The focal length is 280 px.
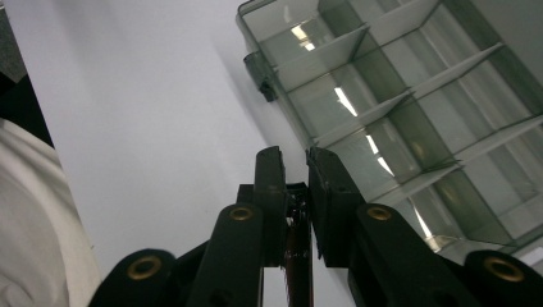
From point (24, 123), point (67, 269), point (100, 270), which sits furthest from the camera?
point (24, 123)

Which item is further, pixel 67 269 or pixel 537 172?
pixel 67 269

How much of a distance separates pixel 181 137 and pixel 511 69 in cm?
21.5

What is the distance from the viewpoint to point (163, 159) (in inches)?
7.76

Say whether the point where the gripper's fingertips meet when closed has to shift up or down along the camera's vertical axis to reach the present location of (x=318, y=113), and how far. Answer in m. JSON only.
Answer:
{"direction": "up", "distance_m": 0.038}

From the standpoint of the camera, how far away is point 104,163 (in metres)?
0.20

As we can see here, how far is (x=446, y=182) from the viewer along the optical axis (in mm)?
166

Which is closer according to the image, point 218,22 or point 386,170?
point 386,170

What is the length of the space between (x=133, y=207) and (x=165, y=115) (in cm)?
6.9

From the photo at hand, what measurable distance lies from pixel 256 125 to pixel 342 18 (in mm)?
93

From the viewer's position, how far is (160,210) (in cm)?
19.0

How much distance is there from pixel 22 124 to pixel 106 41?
164 mm

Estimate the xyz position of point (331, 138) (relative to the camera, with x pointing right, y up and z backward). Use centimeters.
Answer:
(3.7, 0.9, -17.1)

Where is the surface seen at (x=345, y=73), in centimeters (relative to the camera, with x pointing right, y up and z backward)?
(5.5, 5.9, -20.5)

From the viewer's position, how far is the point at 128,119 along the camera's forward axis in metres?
0.20

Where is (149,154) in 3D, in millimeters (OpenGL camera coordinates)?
(-87, 0, -198)

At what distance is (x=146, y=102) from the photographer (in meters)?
0.21

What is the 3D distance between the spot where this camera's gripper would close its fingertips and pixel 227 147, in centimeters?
9.5

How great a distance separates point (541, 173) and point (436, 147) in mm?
90

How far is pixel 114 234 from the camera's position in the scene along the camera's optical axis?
187mm

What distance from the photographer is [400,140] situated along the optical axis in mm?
193

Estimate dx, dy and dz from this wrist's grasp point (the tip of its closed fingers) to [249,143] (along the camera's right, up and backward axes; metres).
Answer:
(-0.024, 0.015, -0.085)

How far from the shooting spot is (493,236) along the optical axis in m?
0.15

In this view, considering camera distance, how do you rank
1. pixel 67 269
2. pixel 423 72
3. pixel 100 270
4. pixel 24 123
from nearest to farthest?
pixel 100 270
pixel 423 72
pixel 67 269
pixel 24 123

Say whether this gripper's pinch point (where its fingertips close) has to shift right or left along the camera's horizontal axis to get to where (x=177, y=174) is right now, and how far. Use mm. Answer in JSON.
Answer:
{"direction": "left", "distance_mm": 74}

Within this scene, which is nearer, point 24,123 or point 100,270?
point 100,270

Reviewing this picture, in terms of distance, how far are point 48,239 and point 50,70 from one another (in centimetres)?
14.4
